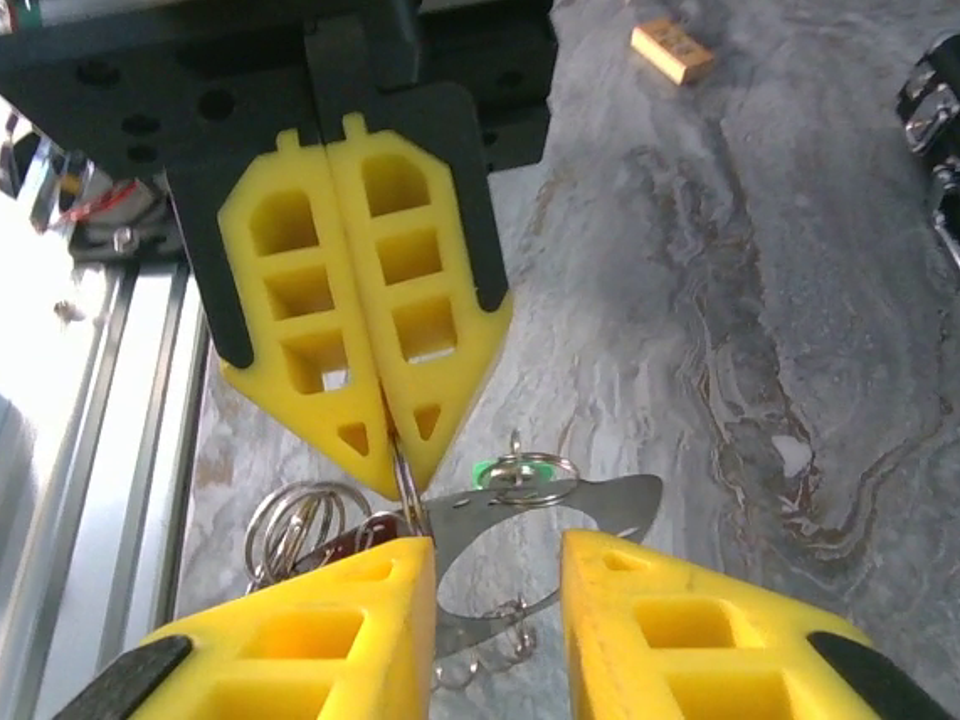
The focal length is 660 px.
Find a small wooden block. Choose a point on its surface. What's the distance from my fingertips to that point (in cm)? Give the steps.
Where the fingertips would meet: at (498, 565), depth ≈ 9.3 cm
Small wooden block: at (659, 39), depth ≈ 49.2 cm
Forward = object depth - fingertip depth = 49.2 - 9.3 = 39.9 cm
Right of the fingertips ≈ 12.6 cm
Down from the fingertips ≈ -24.4 cm
Total distance = √(forward² + right² + down²) = √(39.9² + 12.6² + (-24.4)²) = 48.4 cm
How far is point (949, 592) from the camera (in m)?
0.29
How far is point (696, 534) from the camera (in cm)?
30.0
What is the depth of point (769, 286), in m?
0.38
